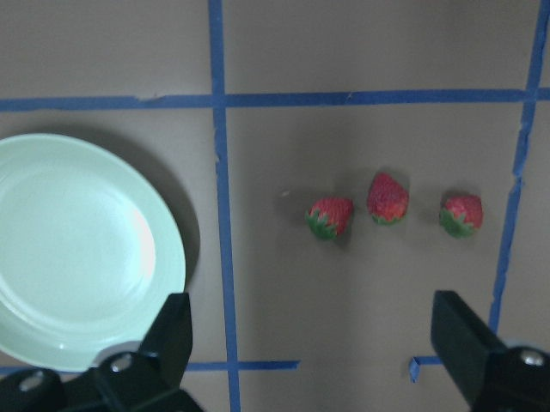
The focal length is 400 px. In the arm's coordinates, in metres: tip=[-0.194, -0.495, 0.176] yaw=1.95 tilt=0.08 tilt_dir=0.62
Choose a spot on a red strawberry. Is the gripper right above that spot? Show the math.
Red strawberry: pixel (327, 218)
Spot straight below the gripper: (295, 192)
Error right in the picture ≈ 0.023 m
Error up in the picture ≈ -0.015 m
Picture right, in the arm's axes = (cos(yaw), sin(yaw)) = (cos(1.95), sin(1.95)) = (-0.370, 0.929)
Picture up, in the arm's axes = (-sin(yaw), cos(yaw)) = (-0.929, -0.370)
Move = error right × picture right + error up × picture up = 0.023 × (-0.370, 0.929) + (-0.015) × (-0.929, -0.370) = (0.005, 0.027) m
Target = tip + move = (-0.194, -0.495) + (0.005, 0.027) = (-0.189, -0.468) m
Length of the move = √(0.005² + 0.027²) = 0.027 m
Lined up (within 0.02 m)? 0.027 ≥ 0.02, so no
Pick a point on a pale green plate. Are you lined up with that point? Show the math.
Pale green plate: pixel (92, 259)
Spot straight below the gripper: (295, 192)
Error right in the picture ≈ -0.170 m
Error up in the picture ≈ -0.053 m
Picture right, in the arm's axes = (cos(yaw), sin(yaw)) = (cos(1.95), sin(1.95)) = (-0.370, 0.929)
Picture up, in the arm's axes = (-sin(yaw), cos(yaw)) = (-0.929, -0.370)
Move = error right × picture right + error up × picture up = -0.170 × (-0.370, 0.929) + (-0.053) × (-0.929, -0.370) = (0.112, -0.138) m
Target = tip + move = (-0.194, -0.495) + (0.112, -0.138) = (-0.082, -0.633) m
Length of the move = √(0.112² + (-0.138)²) = 0.178 m
Lined up (within 0.02 m)? 0.178 ≥ 0.02, so no
